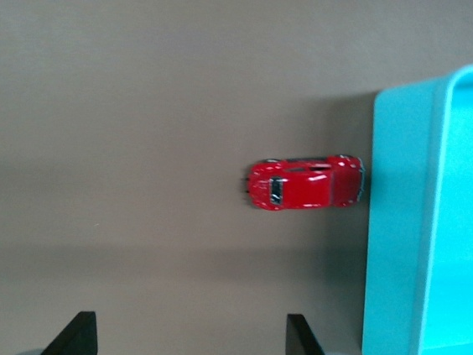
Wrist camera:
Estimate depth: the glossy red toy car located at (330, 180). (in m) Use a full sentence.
The distance between the lens and the glossy red toy car located at (330, 180) is 0.287 m.

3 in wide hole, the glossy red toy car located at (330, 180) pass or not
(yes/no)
Yes

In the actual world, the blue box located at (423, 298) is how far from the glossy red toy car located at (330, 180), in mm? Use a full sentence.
The 3D distance between the blue box located at (423, 298) and the glossy red toy car located at (330, 180) comes to 117 mm.

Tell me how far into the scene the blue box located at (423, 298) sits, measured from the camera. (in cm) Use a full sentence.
The blue box located at (423, 298) is at a depth of 24.7 cm.

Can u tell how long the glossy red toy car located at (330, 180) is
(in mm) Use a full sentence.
Physically, the glossy red toy car located at (330, 180) is about 108 mm in length.

